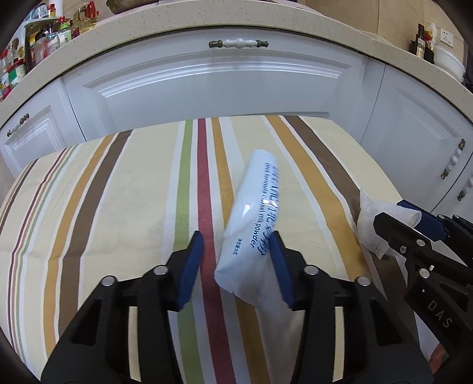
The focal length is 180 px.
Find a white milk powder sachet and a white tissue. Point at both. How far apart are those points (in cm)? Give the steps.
White milk powder sachet: pixel (244, 259), depth ≈ 10.6 cm
White tissue: pixel (370, 208), depth ≈ 12.1 cm
Offset across the image ≈ 10.9 cm
Depth offset = 12.1 - 10.6 = 1.5 cm
Distance = √(offset across the image² + depth offset²) = √(10.9² + 1.5²) = 11.0 cm
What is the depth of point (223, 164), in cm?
19.6
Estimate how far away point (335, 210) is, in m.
0.153
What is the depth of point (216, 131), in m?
0.244
